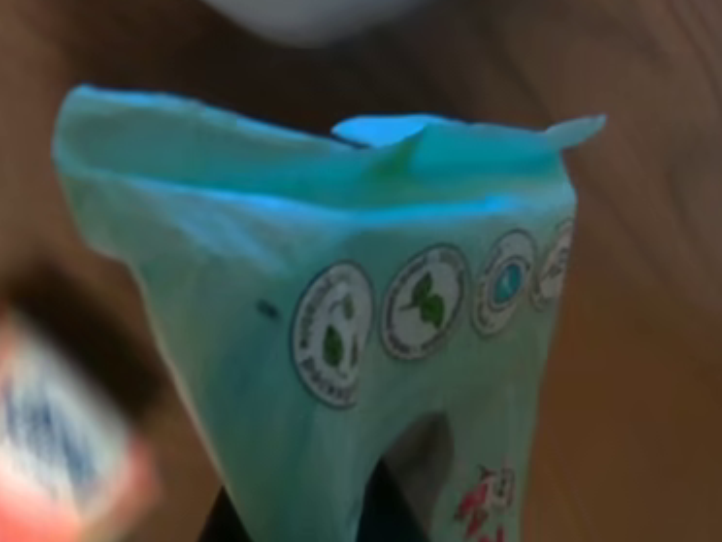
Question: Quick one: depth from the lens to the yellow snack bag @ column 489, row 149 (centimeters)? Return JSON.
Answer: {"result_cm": null}

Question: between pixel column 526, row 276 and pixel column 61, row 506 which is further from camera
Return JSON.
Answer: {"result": "pixel column 61, row 506"}

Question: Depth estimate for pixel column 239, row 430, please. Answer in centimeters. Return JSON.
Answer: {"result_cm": 6.3}

